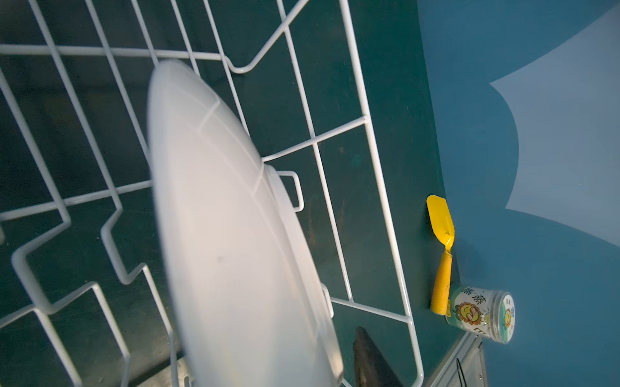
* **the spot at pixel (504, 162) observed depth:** 0.397 meters
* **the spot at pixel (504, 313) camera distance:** 0.379 meters
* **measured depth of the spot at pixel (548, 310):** 0.415 meters
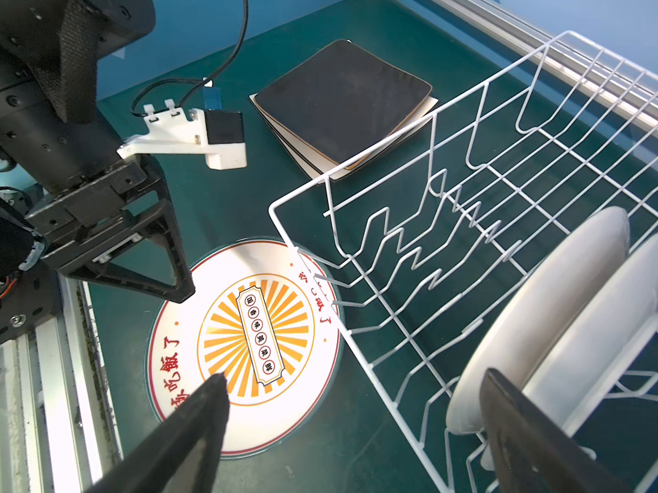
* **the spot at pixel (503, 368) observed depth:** 0.155 meters
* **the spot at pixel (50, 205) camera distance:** 0.181 meters
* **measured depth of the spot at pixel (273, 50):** 0.551 meters
